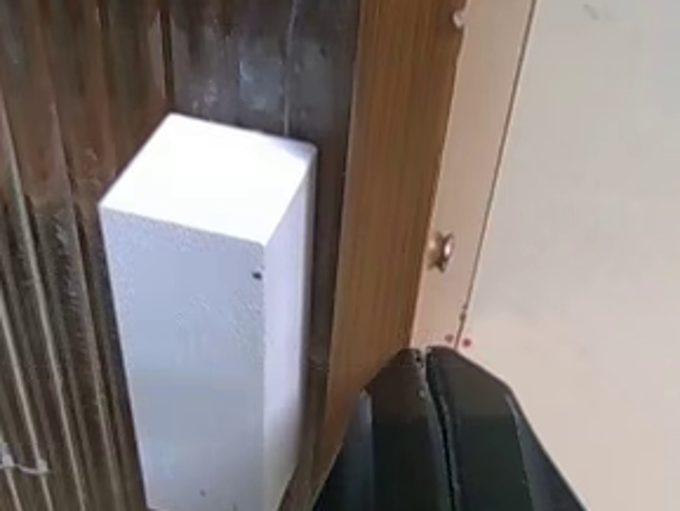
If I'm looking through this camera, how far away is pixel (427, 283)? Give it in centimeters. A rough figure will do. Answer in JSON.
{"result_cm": 10}

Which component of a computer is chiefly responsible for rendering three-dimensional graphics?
The graphics processing unit (GPU).

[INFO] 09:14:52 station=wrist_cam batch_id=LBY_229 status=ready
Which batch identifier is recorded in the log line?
The recorded batch identifier is LBY_229.

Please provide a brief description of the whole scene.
A white, rectangular block with a small dark mark lies against a dark brown, grooved surface. To its right are a lighter wooden strip and a pale panel, with a small, shiny metal knob or fastener between them. The dark fingers of a gripper extend into view from the bottom.

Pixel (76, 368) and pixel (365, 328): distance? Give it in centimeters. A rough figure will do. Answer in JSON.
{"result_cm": 4}

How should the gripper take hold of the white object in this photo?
It should close its fingers squarely on two opposite flat sides of the object, keeping clear of the adjacent wooden strip.

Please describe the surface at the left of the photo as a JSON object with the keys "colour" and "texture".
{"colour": "brown", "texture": "ridged"}

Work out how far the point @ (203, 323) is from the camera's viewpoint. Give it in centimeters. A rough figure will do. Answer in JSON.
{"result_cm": 9}

